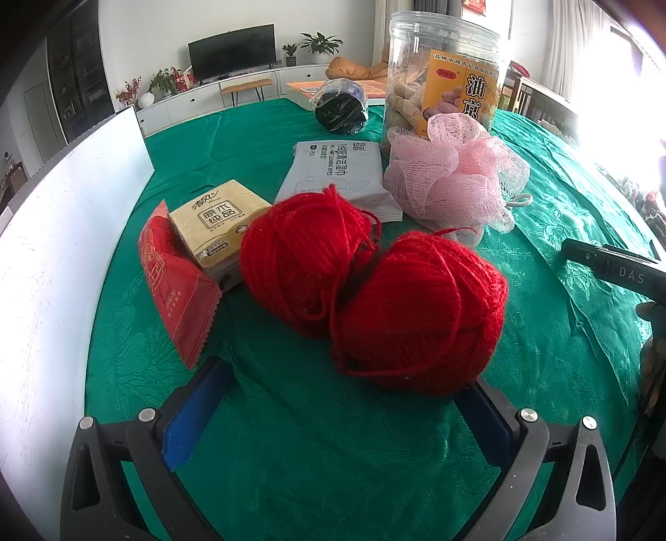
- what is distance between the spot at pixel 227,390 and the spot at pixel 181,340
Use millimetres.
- approximately 33mm
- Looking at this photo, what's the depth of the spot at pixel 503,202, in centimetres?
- approximately 12.8cm
